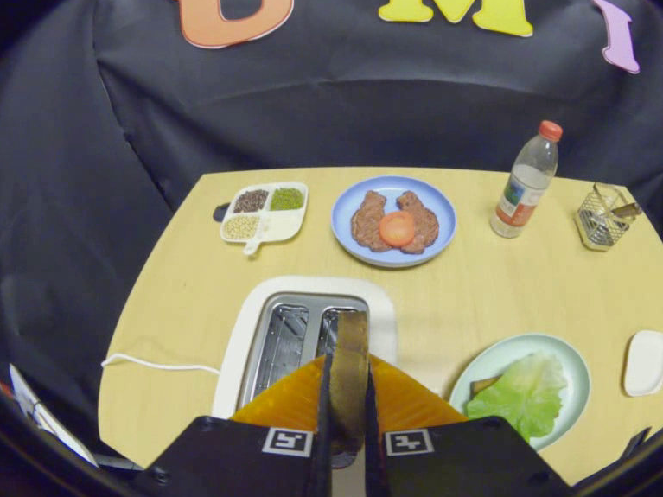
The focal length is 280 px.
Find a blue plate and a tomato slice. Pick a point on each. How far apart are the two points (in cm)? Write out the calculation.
Blue plate: pixel (389, 184), depth ≈ 51.5 cm
Tomato slice: pixel (397, 225), depth ≈ 43.4 cm
Difference in the image plane ≈ 9.2 cm
Depth difference = 51.5 − 43.4 = 8.1 cm
Straight-line distance = √(difference in the image plane² + depth difference²) = √(9.2² + 8.1²) = 12.3 cm
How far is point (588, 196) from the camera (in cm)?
38.8
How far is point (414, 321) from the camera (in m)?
0.349
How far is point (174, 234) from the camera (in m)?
0.503
